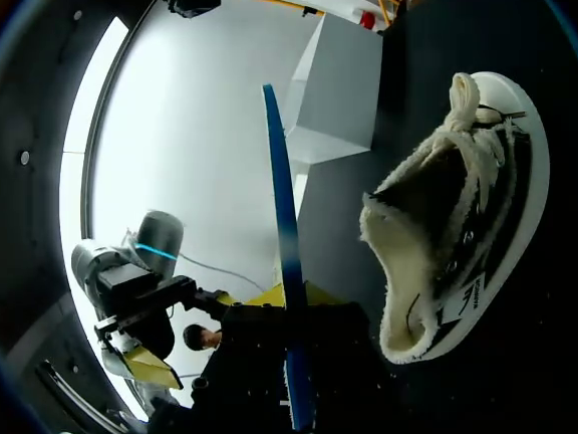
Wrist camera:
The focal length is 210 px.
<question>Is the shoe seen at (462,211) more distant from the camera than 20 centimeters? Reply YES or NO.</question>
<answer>NO</answer>
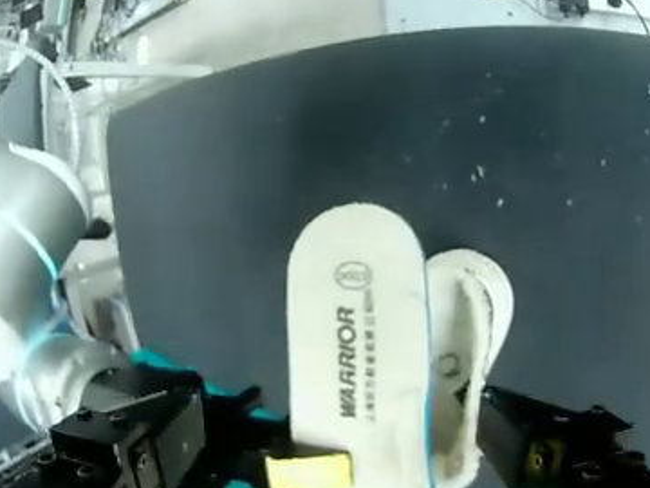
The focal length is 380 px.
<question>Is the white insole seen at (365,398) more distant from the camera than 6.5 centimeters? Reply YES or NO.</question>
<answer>YES</answer>
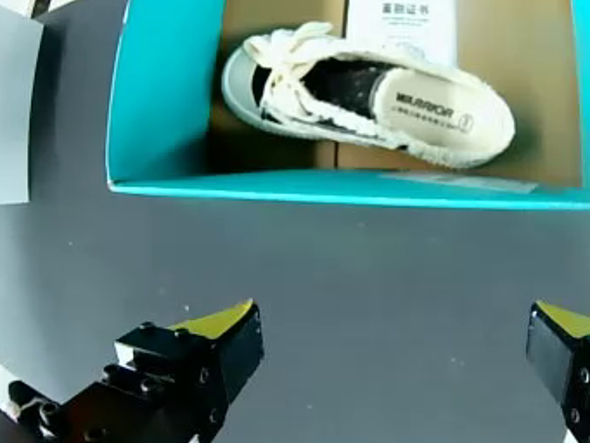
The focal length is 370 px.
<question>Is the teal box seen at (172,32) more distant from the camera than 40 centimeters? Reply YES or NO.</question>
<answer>NO</answer>
